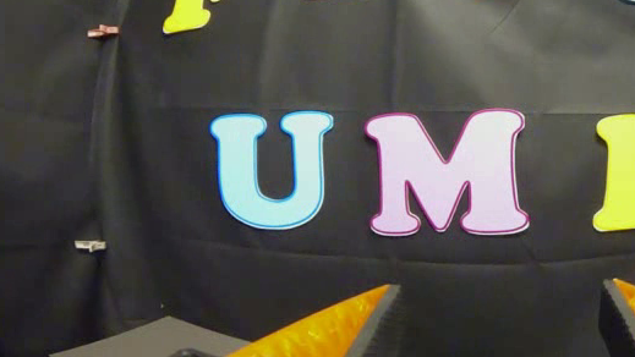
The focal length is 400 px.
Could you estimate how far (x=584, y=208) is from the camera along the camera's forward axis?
702mm

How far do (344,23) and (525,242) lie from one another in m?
0.72

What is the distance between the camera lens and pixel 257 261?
1.01m

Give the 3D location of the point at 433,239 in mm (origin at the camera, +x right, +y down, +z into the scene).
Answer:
(243, 152, 837)

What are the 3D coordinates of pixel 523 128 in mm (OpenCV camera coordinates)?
(425, -117, 750)

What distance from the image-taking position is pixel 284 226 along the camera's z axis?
0.97 meters

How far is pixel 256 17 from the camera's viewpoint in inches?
39.30

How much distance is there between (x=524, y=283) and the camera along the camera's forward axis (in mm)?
760

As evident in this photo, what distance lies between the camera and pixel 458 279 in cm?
81.7

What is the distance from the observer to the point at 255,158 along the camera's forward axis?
993 mm

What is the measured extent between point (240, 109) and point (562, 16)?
0.82m

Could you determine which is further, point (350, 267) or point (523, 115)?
point (350, 267)

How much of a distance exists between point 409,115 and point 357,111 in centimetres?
12.0

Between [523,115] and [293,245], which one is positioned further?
[293,245]

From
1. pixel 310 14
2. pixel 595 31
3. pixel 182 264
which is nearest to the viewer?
pixel 595 31

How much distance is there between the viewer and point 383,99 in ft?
2.87

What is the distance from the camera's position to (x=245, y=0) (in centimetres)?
101.6

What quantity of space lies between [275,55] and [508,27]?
572mm

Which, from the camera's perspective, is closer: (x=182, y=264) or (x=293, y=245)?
(x=293, y=245)

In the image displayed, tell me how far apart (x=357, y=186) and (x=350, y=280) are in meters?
0.25

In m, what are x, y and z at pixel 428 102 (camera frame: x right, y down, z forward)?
(0.239, -0.191, 0.833)

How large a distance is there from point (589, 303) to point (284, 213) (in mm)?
736

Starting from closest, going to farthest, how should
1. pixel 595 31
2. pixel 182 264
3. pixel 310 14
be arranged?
pixel 595 31, pixel 310 14, pixel 182 264
